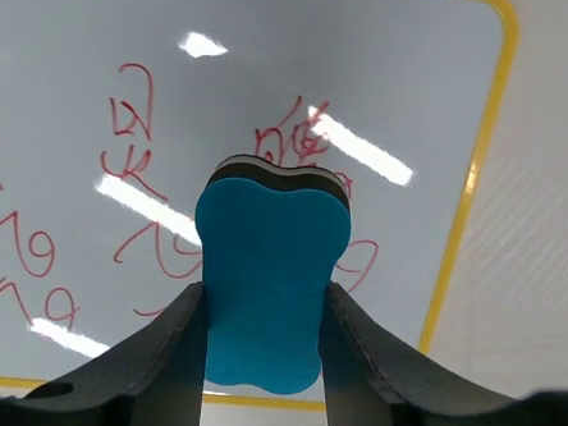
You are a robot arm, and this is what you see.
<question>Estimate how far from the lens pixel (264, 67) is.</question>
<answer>0.210 m</answer>
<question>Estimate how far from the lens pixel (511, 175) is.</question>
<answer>0.233 m</answer>
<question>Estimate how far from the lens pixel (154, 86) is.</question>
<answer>0.209 m</answer>
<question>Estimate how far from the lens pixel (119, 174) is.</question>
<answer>0.221 m</answer>
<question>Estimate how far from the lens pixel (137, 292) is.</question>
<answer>0.241 m</answer>
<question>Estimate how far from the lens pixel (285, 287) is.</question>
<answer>0.144 m</answer>
